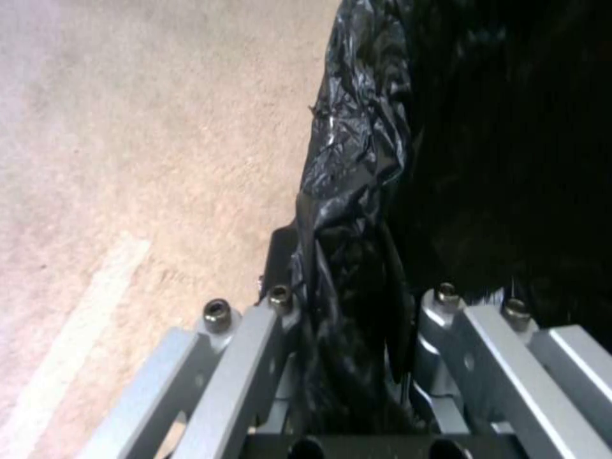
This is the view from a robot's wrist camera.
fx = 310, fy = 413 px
Checking: how far is the point at x=144, y=315 from the point at x=39, y=266 (mm)? 152mm.
Distance of the point at x=122, y=144 from the lens (mm)? 418mm.
How far away does the point at x=144, y=315 sit from the point where this was shot (mm)? 336mm.
